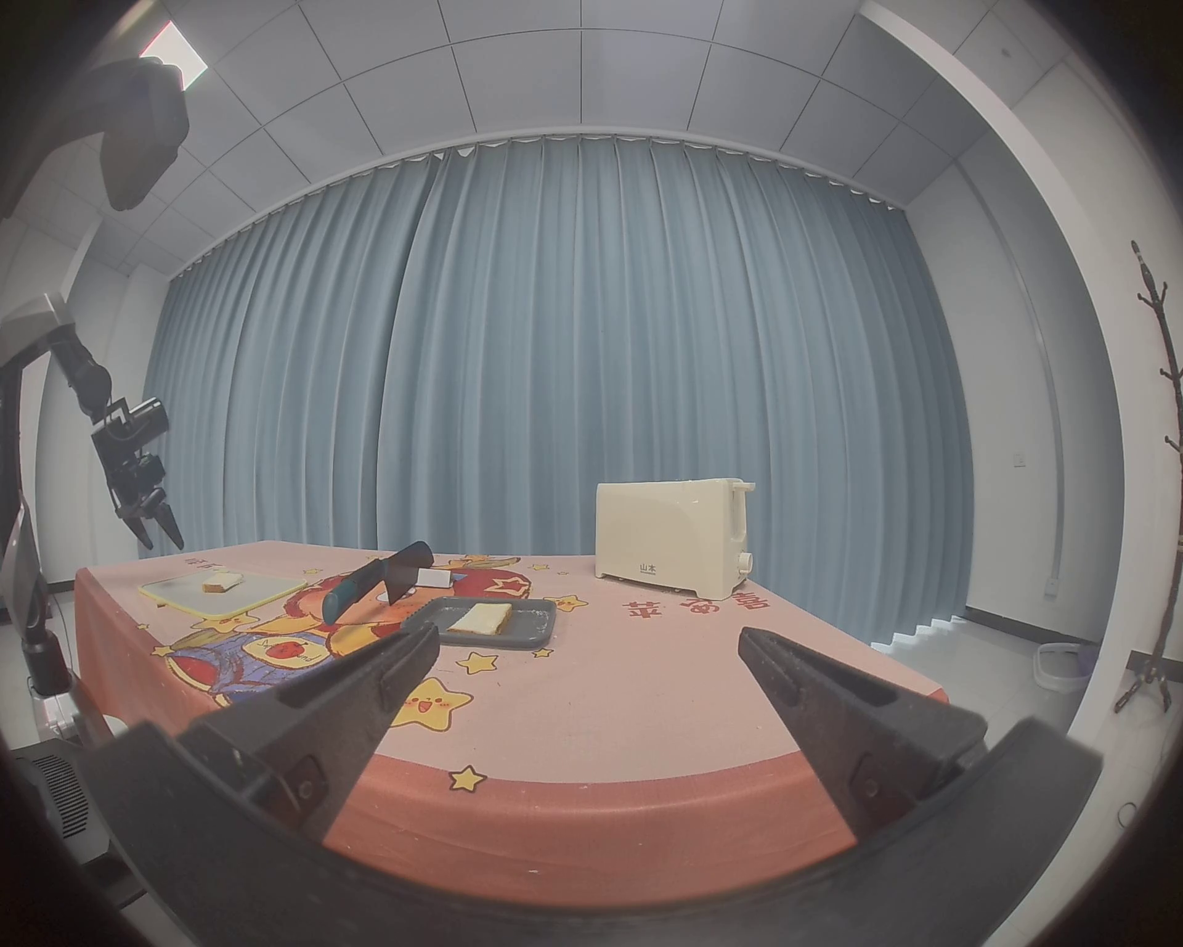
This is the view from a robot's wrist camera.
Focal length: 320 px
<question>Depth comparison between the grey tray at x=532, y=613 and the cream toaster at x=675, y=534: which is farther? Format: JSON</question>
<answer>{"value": "cream toaster"}</answer>
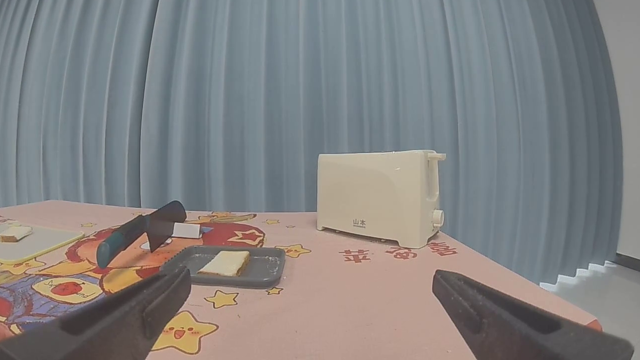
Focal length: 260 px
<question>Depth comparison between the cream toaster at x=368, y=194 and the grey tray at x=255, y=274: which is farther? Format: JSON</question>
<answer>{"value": "cream toaster"}</answer>
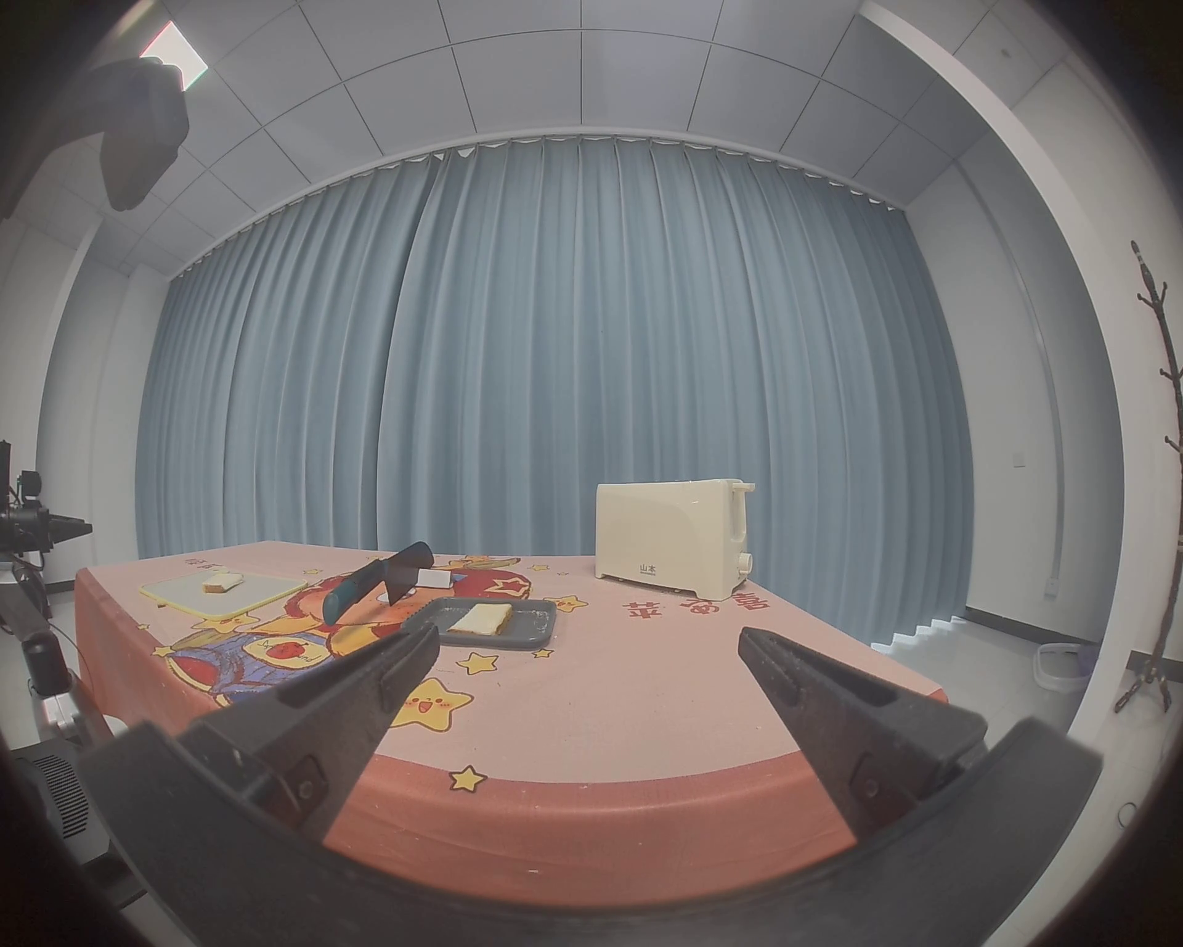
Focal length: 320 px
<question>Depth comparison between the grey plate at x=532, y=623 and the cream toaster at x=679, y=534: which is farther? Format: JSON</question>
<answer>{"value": "cream toaster"}</answer>
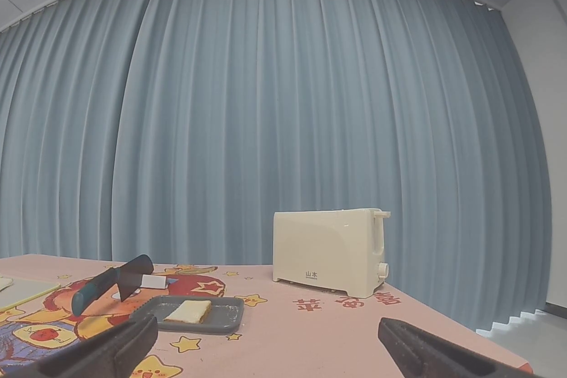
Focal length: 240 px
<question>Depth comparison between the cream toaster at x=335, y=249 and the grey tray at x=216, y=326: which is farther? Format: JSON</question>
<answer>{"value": "cream toaster"}</answer>
